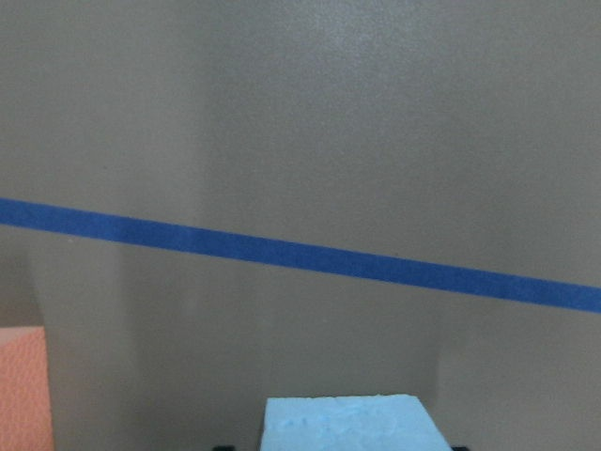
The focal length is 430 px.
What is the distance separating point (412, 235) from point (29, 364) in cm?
15.2

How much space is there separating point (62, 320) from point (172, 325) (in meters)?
0.043

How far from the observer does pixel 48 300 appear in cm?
16.9

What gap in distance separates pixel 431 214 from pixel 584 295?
0.228ft

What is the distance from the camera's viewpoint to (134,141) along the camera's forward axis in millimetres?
165

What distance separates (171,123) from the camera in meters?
0.165

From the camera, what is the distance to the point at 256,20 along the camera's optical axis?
0.163 meters

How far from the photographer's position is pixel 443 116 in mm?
166

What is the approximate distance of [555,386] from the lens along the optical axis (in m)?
0.173

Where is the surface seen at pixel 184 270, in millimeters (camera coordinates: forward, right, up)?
(169, -45, -18)

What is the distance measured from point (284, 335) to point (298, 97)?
0.304 ft

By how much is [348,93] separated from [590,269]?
0.385ft

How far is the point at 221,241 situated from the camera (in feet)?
0.551

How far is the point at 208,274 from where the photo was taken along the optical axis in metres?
0.169

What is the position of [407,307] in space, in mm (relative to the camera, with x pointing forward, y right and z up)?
(171, 42, -33)

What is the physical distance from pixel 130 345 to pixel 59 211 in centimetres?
5.9

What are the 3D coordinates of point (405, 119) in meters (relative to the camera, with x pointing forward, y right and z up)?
(0.166, 0.040, 0.040)

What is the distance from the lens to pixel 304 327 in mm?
171
